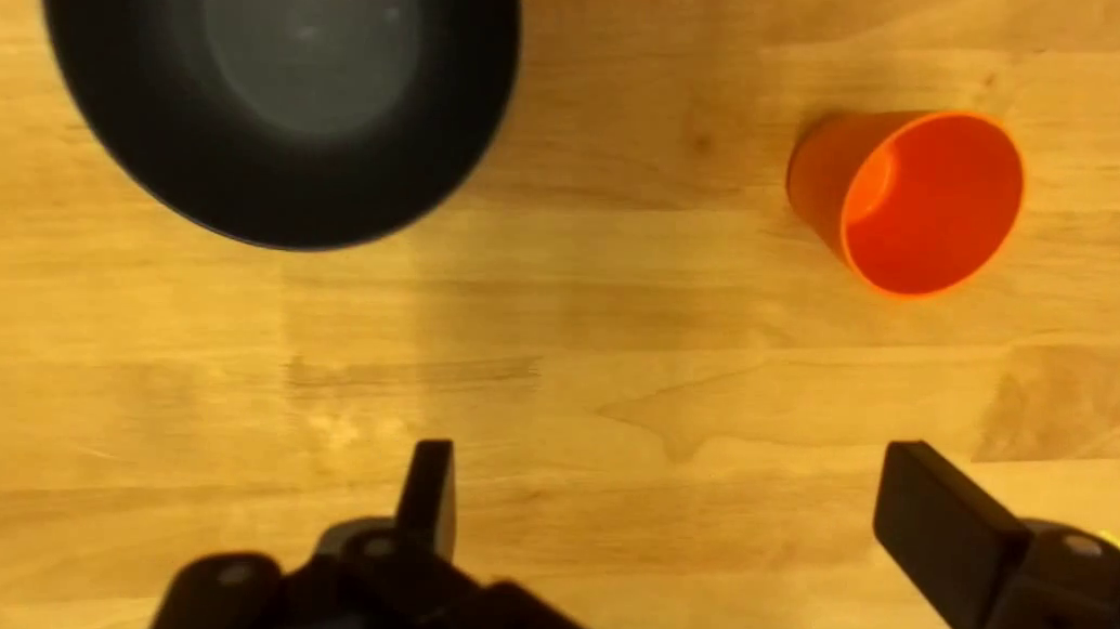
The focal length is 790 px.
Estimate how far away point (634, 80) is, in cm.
37.6
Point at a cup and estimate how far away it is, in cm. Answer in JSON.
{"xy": [907, 179], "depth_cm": 38.9}
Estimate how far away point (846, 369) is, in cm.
45.7
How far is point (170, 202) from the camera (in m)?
0.318
